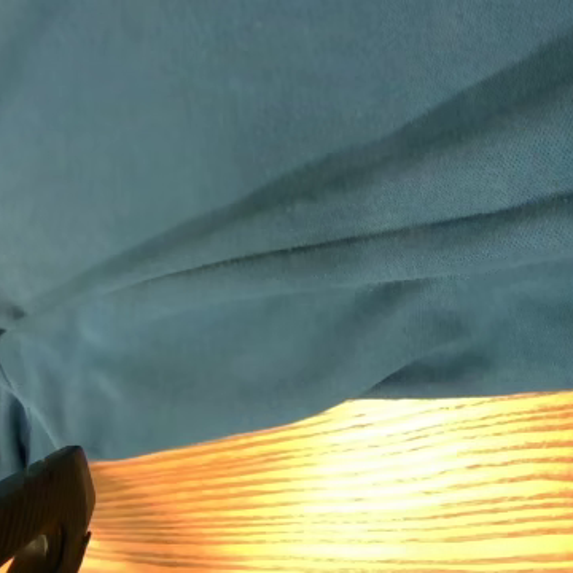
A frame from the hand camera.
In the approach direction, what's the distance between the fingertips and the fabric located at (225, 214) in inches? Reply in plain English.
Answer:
Approximately 7 inches.
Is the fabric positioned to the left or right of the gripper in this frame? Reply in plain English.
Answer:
Hmm, left.
